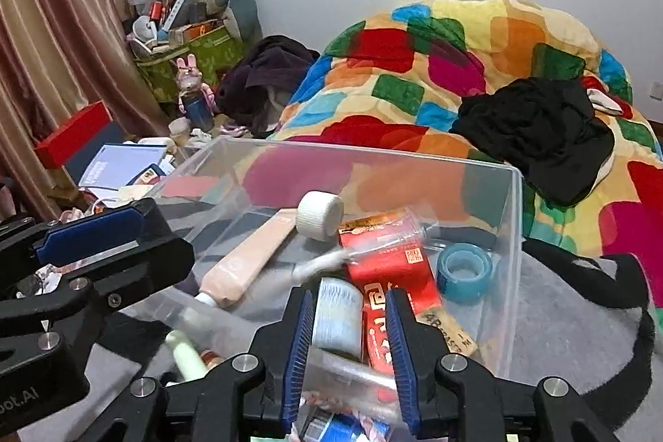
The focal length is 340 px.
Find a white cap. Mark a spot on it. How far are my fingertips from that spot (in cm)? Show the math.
Where the fingertips would meet: at (347, 309), depth: about 12.9 cm
White cap: at (319, 214), depth: about 25.3 cm
Forward = object depth - fingertip depth = 25.3 - 12.9 = 12.4 cm
Right of the fingertips: about -2.0 cm
Down from the fingertips: about -3.8 cm
Distance = sqrt(forward^2 + right^2 + down^2) = sqrt(12.4^2 + (-2.0)^2 + (-3.8)^2) = 13.1 cm
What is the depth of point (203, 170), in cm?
28.1
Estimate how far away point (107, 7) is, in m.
1.296
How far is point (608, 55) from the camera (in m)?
0.605
